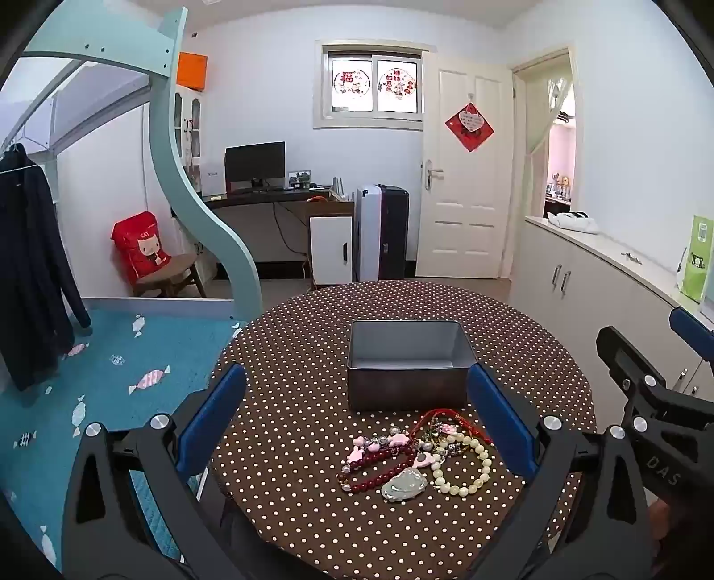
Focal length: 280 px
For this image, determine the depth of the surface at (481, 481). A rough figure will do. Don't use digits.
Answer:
Nineteen centimetres
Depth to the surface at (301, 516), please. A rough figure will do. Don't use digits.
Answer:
Eighteen centimetres
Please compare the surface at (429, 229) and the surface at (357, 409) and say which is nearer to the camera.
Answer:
The surface at (357, 409)
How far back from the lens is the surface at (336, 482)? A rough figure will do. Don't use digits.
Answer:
Twenty-one centimetres
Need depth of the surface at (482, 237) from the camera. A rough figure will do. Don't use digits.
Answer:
Two hundred twenty-six centimetres
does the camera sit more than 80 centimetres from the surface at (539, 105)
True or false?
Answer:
True
